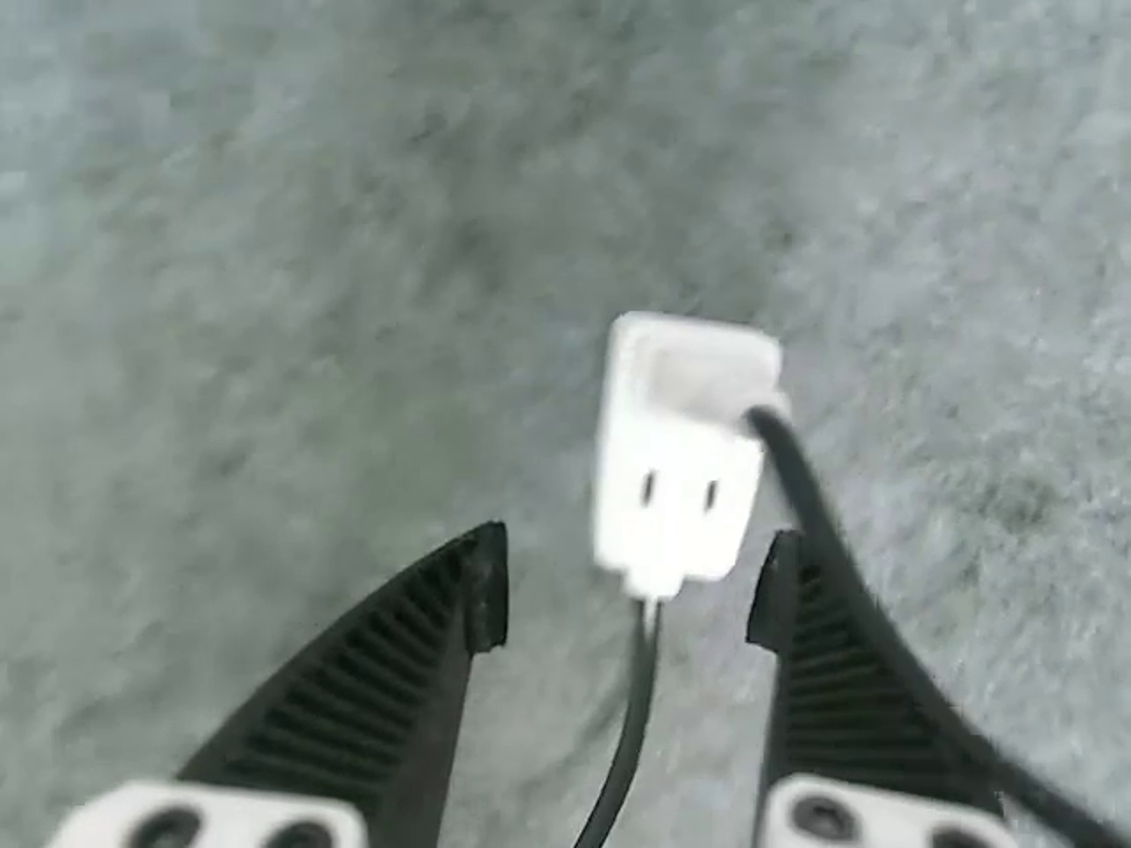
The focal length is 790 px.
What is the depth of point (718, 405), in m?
0.144
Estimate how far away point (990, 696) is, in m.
0.186
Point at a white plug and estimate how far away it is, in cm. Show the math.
Position in the image: (677, 458)
Opposite edges: (670, 595), (702, 320)
Apparent size = √((702 − 670)² + (595 − 320)²) = 277 px
Physical size ≈ 5.6 cm
Depth = focal length × physical size ÷ apparent size = 790 × 5.6 ÷ 277 = 16.0 cm
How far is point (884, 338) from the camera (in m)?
0.167
